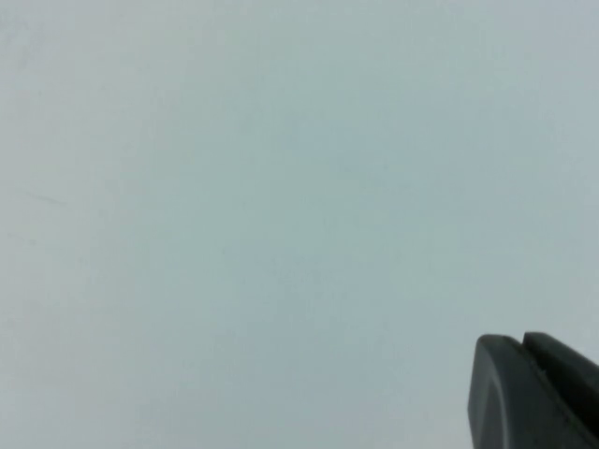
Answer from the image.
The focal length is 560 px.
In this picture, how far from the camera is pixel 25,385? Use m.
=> Along the camera's viewing axis, pixel 25,385 is 0.340 metres out.
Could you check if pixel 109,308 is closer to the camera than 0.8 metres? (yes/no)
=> Yes.
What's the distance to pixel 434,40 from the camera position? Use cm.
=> The camera is separated from pixel 434,40 by 30.9 centimetres.
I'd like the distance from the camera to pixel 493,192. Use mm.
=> In camera coordinates, pixel 493,192 has a depth of 315 millimetres.
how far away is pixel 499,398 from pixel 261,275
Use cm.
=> The distance from pixel 261,275 to pixel 499,398 is 23.9 centimetres.
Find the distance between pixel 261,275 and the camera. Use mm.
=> Pixel 261,275 appears at a camera distance of 326 millimetres.
